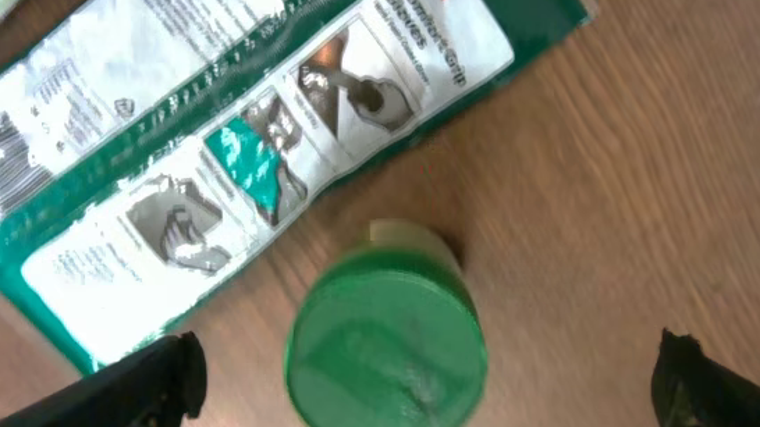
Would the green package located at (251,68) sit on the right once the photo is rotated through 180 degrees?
yes

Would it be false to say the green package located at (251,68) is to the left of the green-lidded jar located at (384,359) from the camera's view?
no

